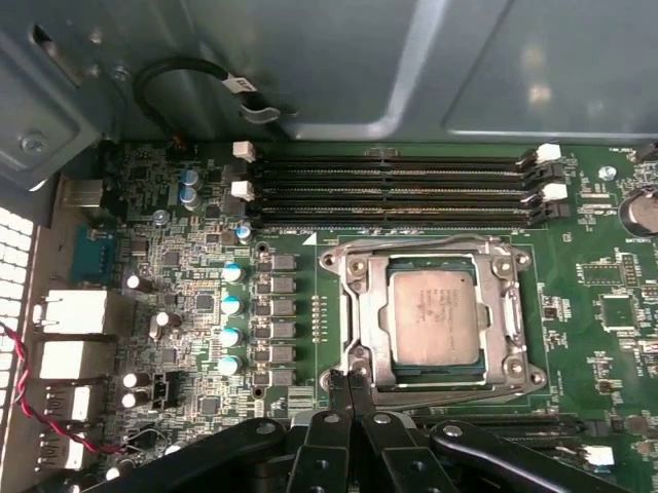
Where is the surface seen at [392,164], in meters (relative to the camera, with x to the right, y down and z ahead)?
(0.033, -0.045, 0.206)

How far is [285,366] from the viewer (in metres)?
0.185

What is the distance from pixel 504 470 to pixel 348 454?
0.113ft

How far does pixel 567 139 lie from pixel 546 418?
0.141 metres

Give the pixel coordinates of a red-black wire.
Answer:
(23,386)

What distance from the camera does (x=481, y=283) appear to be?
0.190 m

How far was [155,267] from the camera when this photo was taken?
0.640 ft

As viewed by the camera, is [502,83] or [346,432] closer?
[346,432]

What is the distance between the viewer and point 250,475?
3.84 inches

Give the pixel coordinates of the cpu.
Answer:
(434, 319)

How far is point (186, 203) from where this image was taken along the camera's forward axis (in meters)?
0.196

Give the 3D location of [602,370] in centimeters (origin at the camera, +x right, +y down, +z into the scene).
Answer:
(13.0, 5.5, 19.0)

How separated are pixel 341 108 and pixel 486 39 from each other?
0.230 feet

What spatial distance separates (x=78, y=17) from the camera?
133 millimetres

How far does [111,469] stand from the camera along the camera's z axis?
0.164 m

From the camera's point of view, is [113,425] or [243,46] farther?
[113,425]

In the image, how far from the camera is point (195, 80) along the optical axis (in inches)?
6.63

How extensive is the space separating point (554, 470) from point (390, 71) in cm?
14.9

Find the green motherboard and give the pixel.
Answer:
(607, 258)

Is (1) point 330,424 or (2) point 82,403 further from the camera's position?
(2) point 82,403

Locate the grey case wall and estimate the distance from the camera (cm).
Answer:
[360, 62], 16.3 cm
